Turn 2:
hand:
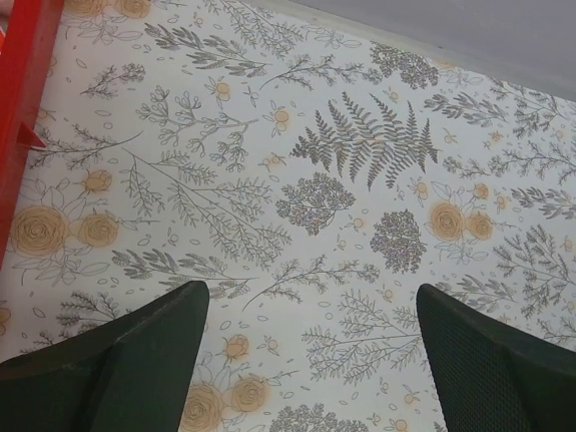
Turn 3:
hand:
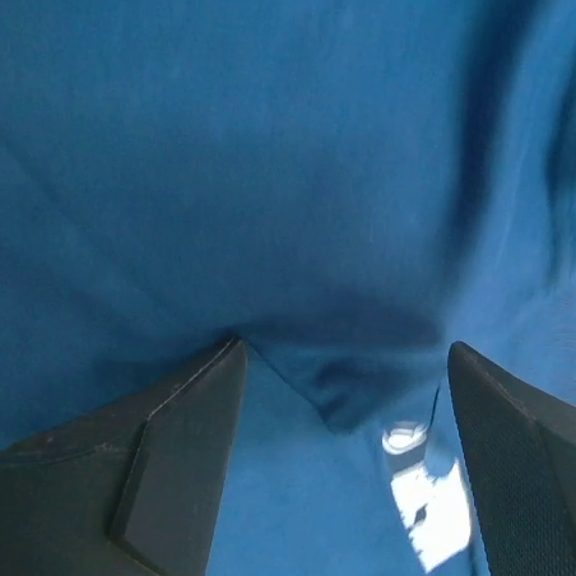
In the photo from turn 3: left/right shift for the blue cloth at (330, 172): left: 3mm
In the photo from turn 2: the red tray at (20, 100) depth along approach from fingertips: 136mm
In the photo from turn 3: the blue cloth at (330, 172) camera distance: 130mm
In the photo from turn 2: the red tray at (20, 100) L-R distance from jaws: left: 178mm
